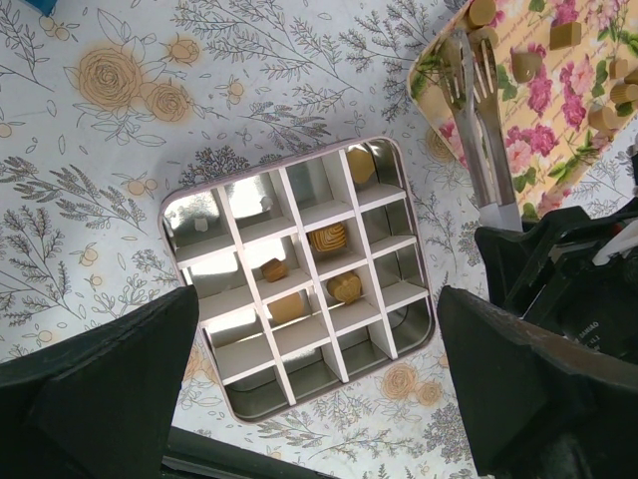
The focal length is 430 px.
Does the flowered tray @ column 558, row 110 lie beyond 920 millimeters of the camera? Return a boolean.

False

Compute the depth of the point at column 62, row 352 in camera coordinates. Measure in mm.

87

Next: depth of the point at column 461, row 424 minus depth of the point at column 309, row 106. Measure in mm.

112

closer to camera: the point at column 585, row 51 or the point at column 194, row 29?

point at column 194, row 29

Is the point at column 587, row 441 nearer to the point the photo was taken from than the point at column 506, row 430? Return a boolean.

True

